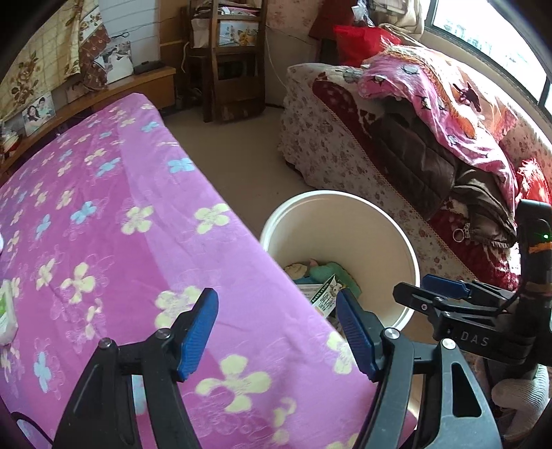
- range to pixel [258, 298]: 16.1 centimetres
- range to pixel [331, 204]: 37.6 centimetres
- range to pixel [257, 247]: 19.0 centimetres
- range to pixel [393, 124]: 41.4 centimetres
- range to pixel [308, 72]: 56.1 centimetres
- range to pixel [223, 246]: 18.4 centimetres
